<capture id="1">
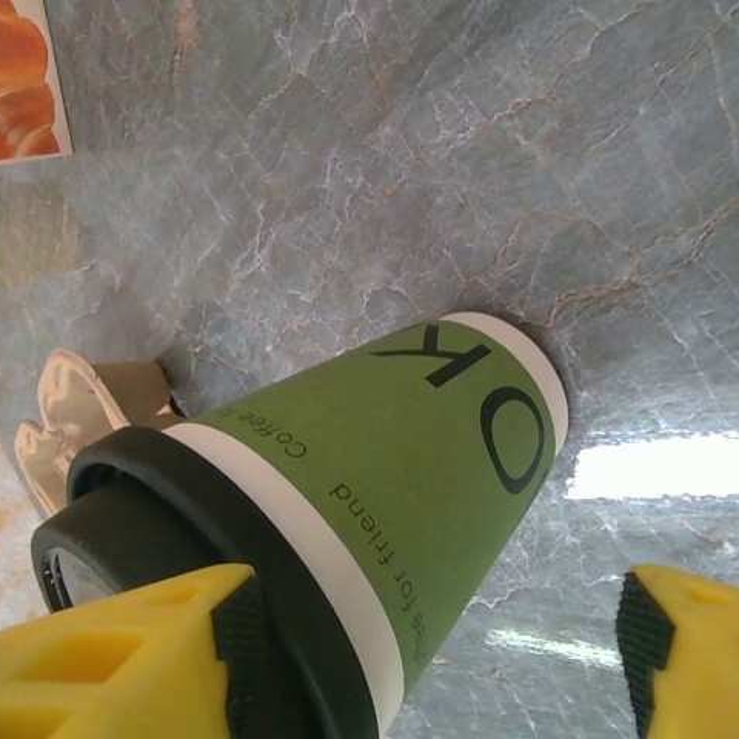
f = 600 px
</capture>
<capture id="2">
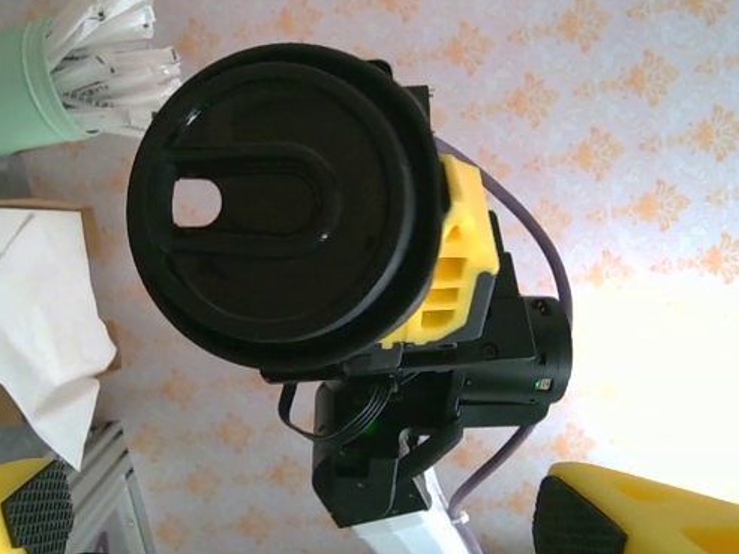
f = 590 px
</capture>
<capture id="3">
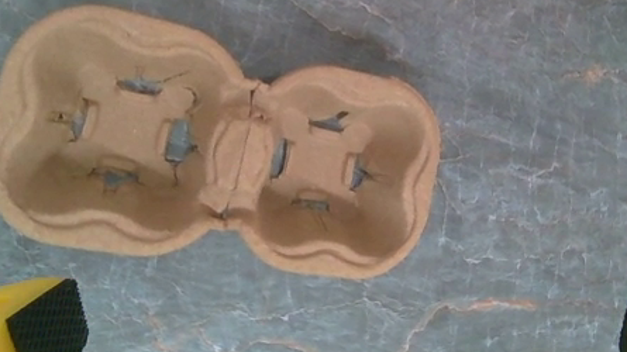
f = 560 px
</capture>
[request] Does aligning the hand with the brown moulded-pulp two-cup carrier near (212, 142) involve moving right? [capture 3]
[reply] Nope
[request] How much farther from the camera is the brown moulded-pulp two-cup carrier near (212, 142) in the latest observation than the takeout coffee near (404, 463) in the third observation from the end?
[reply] 5.4 inches
